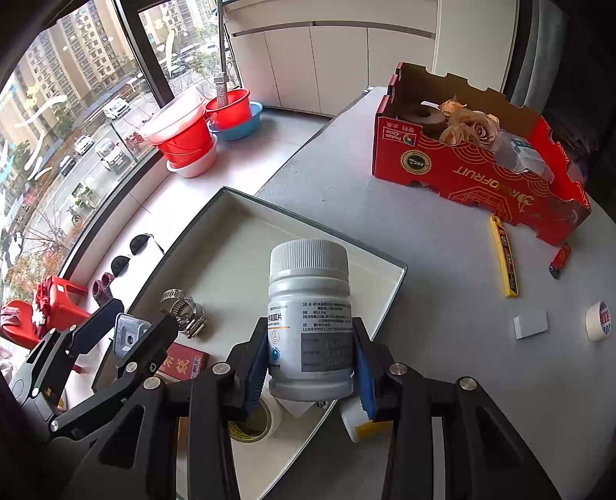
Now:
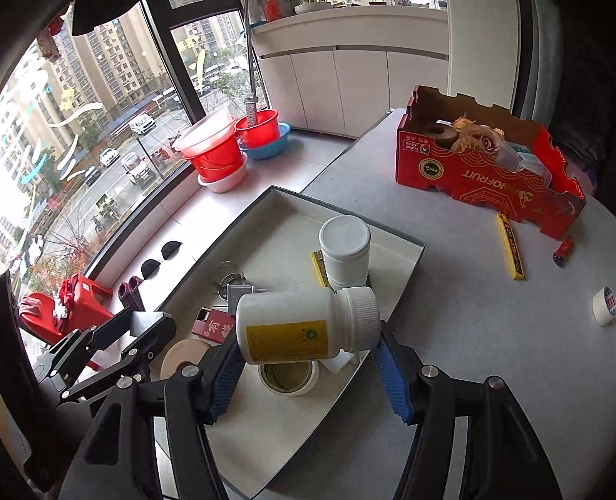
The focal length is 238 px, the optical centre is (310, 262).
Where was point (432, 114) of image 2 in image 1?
[416, 95]
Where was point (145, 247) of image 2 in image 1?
[117, 239]
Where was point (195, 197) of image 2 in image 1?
[165, 183]
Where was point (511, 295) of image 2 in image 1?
[502, 315]
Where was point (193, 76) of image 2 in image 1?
[162, 59]
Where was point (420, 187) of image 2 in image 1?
[401, 183]
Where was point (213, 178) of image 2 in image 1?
[181, 163]
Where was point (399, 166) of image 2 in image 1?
[377, 157]
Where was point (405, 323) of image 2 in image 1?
hidden
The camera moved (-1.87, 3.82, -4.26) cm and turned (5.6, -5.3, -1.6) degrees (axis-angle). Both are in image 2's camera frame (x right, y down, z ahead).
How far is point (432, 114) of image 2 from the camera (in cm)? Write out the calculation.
Match in image 1: (416, 95)
Lens distortion: too large to triangulate
Depth by eye ~ 37.1 cm
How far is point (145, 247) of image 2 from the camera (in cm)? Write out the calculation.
Match in image 1: (117, 239)
Lens distortion: too large to triangulate
Depth by eye ~ 119.6 cm
